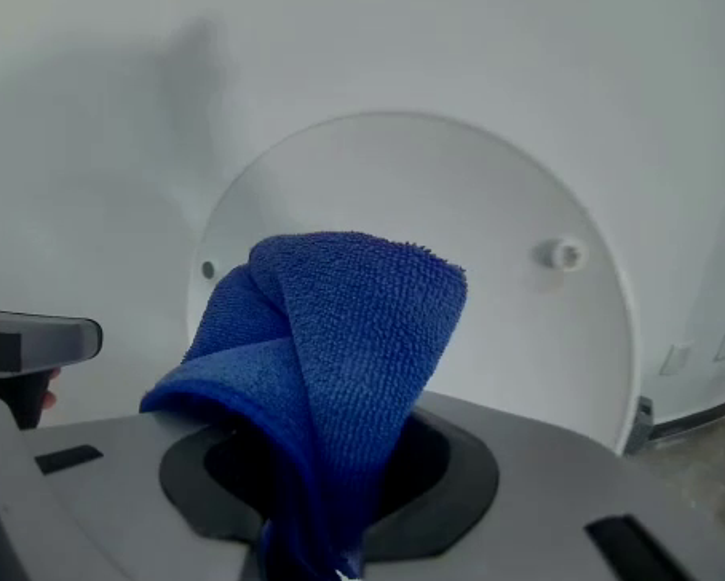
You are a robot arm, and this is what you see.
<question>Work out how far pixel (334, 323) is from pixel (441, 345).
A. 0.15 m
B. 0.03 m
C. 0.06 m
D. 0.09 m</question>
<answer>B.</answer>
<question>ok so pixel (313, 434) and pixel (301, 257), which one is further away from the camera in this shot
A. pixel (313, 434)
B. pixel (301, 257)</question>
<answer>B.</answer>
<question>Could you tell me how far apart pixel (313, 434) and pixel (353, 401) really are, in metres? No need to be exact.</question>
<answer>0.02 m</answer>
